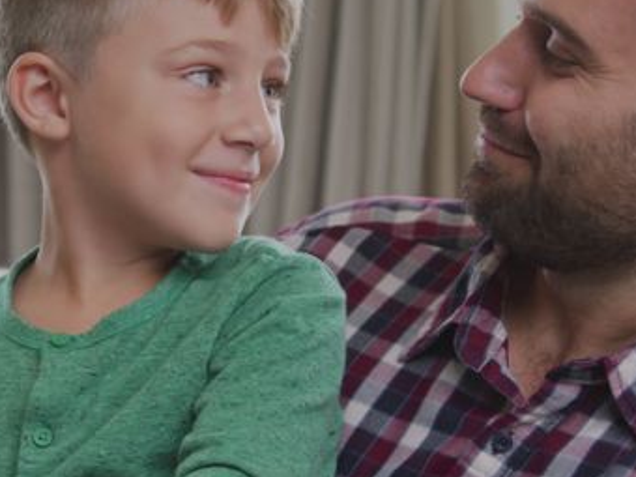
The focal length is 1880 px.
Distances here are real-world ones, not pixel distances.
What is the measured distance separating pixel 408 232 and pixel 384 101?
147cm

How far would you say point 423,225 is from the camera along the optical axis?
5.10ft

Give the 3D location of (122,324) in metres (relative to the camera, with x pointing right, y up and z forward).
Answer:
(-0.13, -0.06, 1.20)

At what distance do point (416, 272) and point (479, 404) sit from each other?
170 millimetres

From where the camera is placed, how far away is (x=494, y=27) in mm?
3036

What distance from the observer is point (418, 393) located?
138 centimetres

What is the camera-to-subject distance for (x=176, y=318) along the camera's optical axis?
3.95 feet

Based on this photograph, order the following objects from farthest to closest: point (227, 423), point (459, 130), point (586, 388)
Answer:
point (459, 130)
point (586, 388)
point (227, 423)

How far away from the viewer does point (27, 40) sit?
130cm

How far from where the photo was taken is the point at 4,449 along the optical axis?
1185 mm

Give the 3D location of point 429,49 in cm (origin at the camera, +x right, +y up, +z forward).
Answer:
(17, 30, 299)

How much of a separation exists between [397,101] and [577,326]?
1638 millimetres

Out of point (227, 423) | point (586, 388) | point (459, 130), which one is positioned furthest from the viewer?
point (459, 130)

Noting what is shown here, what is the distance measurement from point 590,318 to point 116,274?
1.16 feet

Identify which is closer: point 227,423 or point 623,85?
point 227,423

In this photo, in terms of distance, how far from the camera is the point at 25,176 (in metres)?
3.37

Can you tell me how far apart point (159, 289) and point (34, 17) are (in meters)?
0.22

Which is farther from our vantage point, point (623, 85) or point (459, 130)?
point (459, 130)

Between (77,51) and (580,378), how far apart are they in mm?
406

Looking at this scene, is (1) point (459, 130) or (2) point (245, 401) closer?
(2) point (245, 401)

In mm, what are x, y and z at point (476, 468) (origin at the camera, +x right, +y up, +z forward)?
(107, -157, 1301)

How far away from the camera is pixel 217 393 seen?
3.68 feet

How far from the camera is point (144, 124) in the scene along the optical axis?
48.5 inches
